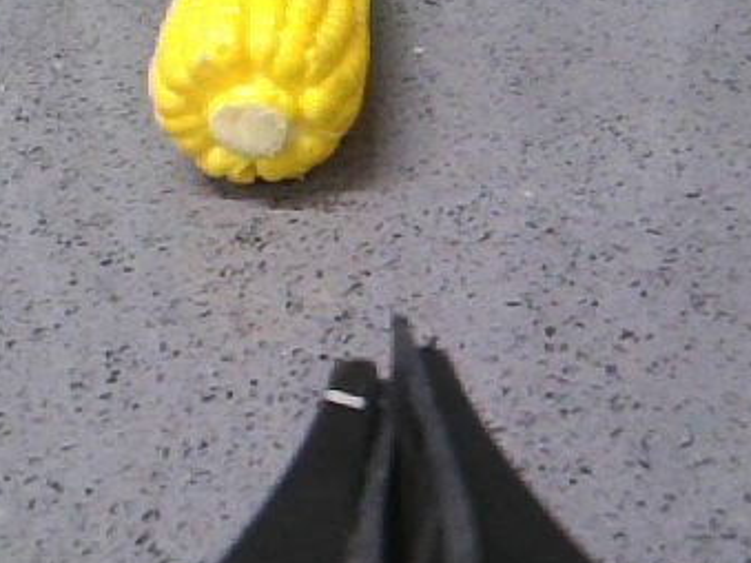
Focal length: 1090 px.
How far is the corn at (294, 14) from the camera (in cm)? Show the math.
Actual span: about 5.0 cm
Edges: (167, 14), (371, 14)
Span in pixels = 371 - 167 = 204 px
Distance from the camera = focal length * actual span / span in pixels = 1090 * 5.0 / 204 = 26.7 cm
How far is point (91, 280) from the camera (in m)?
0.235
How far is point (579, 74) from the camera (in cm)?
30.8
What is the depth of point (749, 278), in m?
0.229
